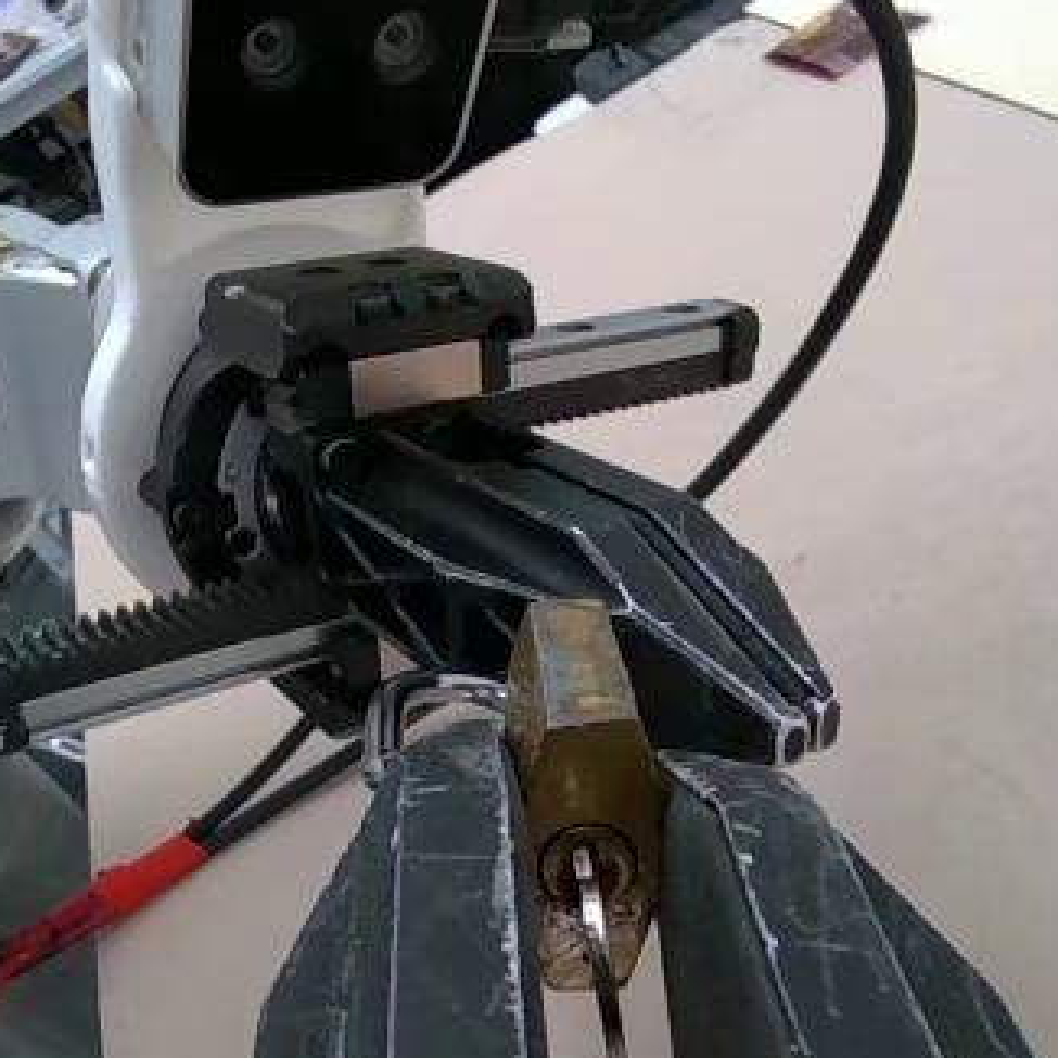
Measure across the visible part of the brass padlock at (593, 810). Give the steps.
Real span ≈ 3.2 cm
Endpoints: (564, 601), (618, 984)
Span in pixels = sqrt((618 - 564)^2 + (984 - 601)^2) = 387 px
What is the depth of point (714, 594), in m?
0.130
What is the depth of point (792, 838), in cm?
7.8
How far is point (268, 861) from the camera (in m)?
0.344
